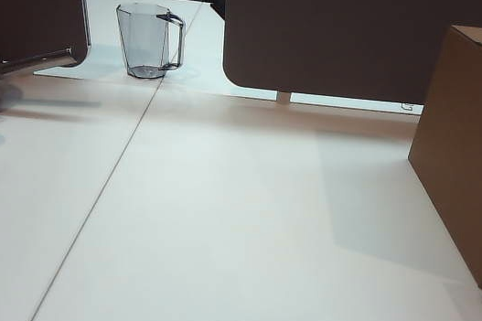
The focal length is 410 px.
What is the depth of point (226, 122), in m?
0.594
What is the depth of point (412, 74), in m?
0.647
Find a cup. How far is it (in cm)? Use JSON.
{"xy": [143, 21], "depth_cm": 63.7}
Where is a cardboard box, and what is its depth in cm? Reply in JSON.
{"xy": [480, 157], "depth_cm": 38.1}
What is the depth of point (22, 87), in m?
0.613
